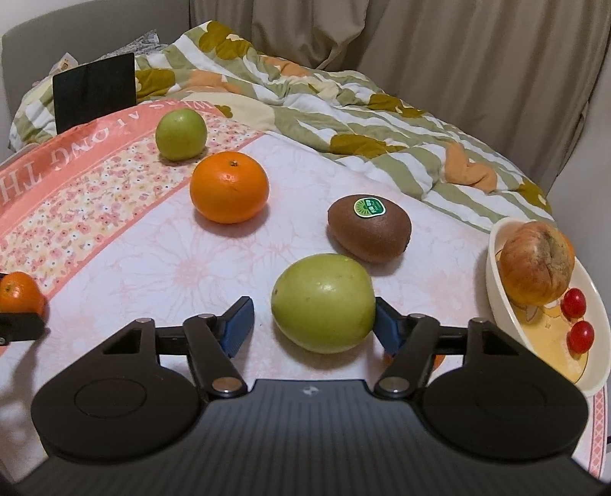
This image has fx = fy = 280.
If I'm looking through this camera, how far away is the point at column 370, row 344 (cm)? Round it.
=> about 16 cm
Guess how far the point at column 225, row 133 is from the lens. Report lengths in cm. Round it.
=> about 30 cm
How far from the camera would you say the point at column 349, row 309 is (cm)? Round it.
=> about 12 cm
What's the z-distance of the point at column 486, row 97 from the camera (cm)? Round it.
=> about 100 cm
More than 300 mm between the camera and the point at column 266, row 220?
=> no
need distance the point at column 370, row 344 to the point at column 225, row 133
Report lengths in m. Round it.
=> about 0.27 m
